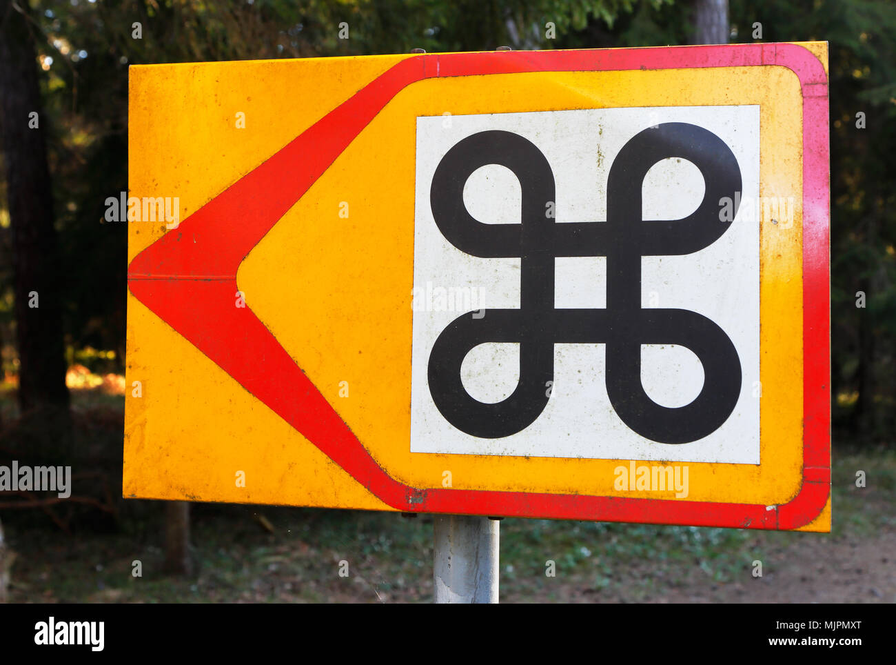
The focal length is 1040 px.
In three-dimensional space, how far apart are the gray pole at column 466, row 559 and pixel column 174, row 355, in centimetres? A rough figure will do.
33 centimetres
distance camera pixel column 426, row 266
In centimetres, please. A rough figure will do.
92 centimetres
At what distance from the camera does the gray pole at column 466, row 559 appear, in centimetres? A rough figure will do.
96 centimetres
